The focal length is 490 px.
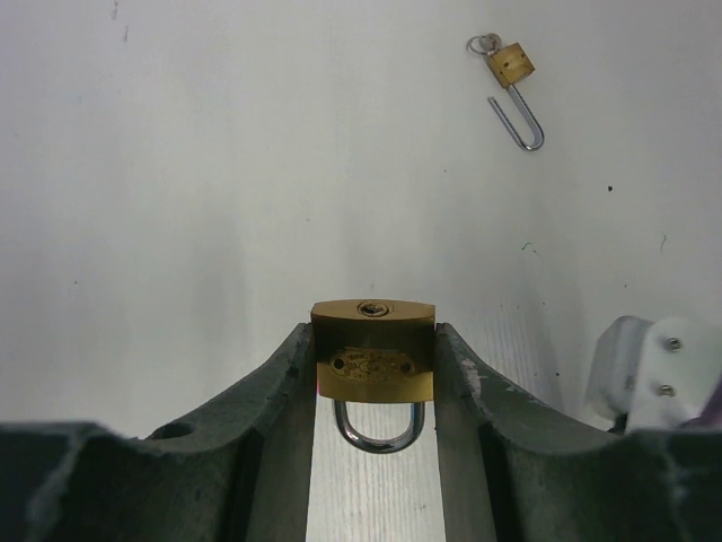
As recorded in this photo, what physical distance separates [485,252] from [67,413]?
0.884 feet

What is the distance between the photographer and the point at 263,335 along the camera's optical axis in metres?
0.290

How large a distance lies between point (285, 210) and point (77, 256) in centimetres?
11.8

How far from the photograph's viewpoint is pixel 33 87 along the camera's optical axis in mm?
282

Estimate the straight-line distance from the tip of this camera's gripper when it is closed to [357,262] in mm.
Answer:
168

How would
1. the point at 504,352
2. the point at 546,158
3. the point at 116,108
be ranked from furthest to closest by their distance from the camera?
the point at 546,158, the point at 504,352, the point at 116,108

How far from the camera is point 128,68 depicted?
0.299 meters

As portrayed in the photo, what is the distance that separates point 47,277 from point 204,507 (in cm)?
26.0

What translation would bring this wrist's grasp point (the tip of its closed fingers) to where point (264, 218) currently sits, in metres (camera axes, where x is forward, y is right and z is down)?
(0.155, -0.064, -0.051)

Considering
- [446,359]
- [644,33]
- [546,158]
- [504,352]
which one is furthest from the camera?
[644,33]

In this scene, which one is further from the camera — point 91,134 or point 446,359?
point 91,134

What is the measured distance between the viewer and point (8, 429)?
35 mm

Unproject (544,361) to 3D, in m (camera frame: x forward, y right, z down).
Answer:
(0.339, 0.130, 0.064)

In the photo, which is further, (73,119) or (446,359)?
(73,119)

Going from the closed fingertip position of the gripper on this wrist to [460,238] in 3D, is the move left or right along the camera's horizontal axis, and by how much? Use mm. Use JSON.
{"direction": "right", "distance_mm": 65}

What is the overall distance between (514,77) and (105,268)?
314mm

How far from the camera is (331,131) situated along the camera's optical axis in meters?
0.328

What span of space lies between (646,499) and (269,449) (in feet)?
0.184

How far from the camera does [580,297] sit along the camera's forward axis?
0.358 metres

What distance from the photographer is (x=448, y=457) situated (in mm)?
107

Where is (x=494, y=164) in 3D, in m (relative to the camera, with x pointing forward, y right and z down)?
(0.360, 0.100, -0.080)

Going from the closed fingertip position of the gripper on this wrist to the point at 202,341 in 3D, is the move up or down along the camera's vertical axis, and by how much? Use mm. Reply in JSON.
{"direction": "down", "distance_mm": 21}

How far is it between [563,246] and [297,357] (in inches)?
11.89

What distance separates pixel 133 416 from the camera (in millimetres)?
264

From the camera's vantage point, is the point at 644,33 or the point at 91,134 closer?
the point at 91,134

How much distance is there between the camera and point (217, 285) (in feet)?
0.946

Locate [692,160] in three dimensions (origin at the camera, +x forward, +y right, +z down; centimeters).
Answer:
(42.2, 29.8, -9.9)
